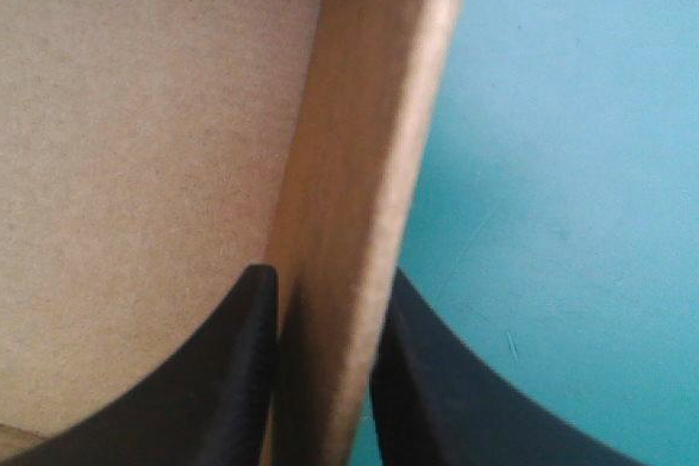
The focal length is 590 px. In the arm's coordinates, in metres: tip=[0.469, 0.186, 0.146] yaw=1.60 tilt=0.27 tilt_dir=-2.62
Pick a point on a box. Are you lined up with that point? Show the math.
Box: at (187, 88)
Spot straight below the gripper: (323, 308)
Offset right in the image ≈ -0.045 m
Offset up in the image ≈ 0.044 m
Image right, in the arm's axes = (cos(yaw), sin(yaw)) = (cos(1.60), sin(1.60)) = (-0.029, 1.000)
Image up, in the arm's axes = (-sin(yaw), cos(yaw)) = (-1.000, -0.029)
Move = offset right · image right + offset up · image up = -0.045 · (-0.029, 1.000) + 0.044 · (-1.000, -0.029) = (-0.043, -0.046) m
Target = tip + move = (0.469, 0.186) + (-0.043, -0.046) = (0.426, 0.140) m
Distance to move = √((-0.043)² + (-0.046)²) = 0.063 m
Lined up (within 0.02 m)? 0.063 ≥ 0.02, so no
